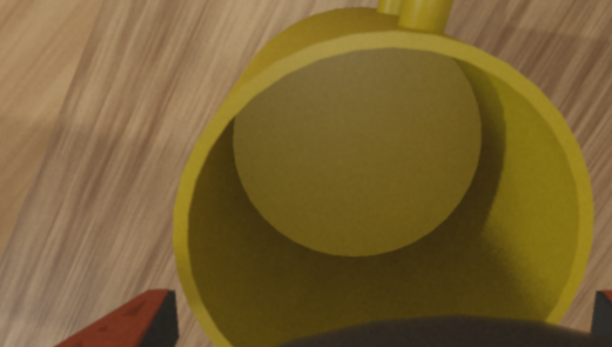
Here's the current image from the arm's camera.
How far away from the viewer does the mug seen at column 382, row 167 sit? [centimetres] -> about 19.2 cm
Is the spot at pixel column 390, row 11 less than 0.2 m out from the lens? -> yes
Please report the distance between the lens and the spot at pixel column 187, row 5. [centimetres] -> about 17.9 cm
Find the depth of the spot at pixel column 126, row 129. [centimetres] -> about 19.3 cm
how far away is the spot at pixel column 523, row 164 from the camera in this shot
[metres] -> about 0.150 m
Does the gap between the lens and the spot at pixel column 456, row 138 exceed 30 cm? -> no
